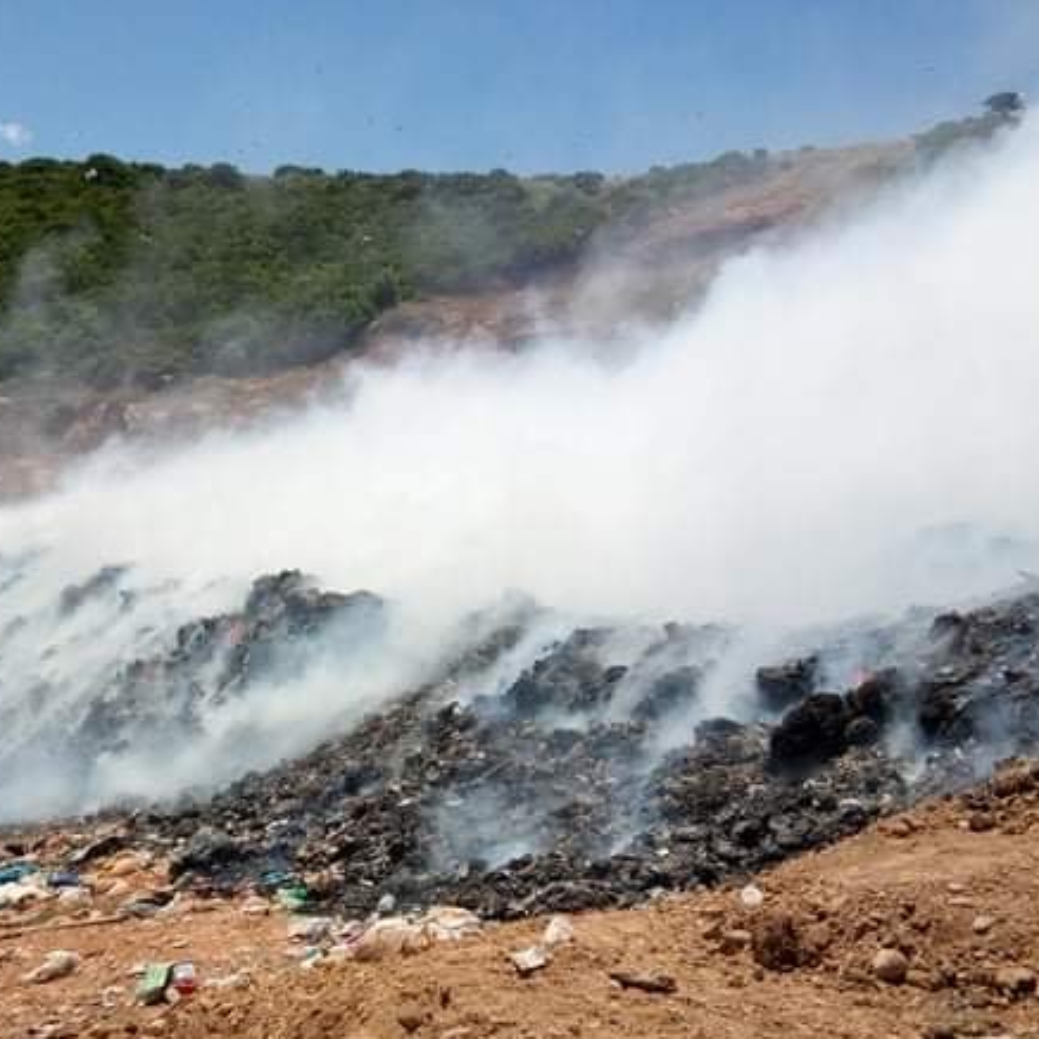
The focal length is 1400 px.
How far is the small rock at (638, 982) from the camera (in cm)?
485.5
